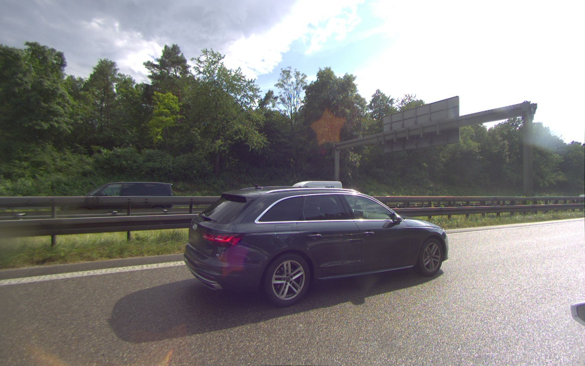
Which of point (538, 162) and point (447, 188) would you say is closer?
point (447, 188)

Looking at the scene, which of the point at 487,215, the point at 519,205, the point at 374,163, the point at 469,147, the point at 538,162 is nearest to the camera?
the point at 487,215

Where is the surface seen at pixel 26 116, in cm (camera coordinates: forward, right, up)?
(2615, -2336, 578)

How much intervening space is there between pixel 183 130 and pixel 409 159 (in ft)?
129

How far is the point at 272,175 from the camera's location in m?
38.5

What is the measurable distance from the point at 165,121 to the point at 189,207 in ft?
109

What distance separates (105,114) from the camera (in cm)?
4369

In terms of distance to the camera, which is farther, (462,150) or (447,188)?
(462,150)

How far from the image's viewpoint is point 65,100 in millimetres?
29626

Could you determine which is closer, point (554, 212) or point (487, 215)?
point (487, 215)

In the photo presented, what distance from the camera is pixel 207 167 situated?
33.8 meters

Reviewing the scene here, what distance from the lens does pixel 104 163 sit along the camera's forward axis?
2854cm

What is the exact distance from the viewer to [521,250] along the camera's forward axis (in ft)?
23.3

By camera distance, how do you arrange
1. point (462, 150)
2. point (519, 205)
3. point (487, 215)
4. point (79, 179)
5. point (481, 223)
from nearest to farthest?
1. point (481, 223)
2. point (487, 215)
3. point (519, 205)
4. point (79, 179)
5. point (462, 150)

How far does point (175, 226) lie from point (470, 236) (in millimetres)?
8913

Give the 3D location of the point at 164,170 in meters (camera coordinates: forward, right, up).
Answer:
(31.40, -13.67, 1.49)

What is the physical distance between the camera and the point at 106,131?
114ft

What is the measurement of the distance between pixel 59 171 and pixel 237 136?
53.0ft

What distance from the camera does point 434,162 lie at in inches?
2241

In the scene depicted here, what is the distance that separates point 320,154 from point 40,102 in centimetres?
3196

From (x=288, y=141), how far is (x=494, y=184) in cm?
5138

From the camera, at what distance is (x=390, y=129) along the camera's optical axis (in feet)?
90.0

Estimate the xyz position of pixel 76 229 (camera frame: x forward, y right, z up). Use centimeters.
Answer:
(591, -429, -85)
